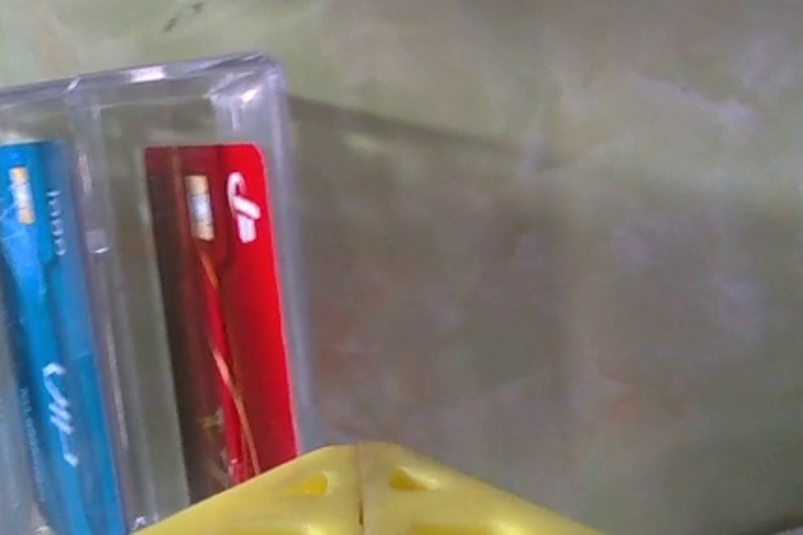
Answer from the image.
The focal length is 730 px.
What forward advance puts the fingertips level with the blue credit card at <51, 345> in cm? -> about 5.5 cm
The blue credit card at <51, 345>, left of the hand or right of it? -> left
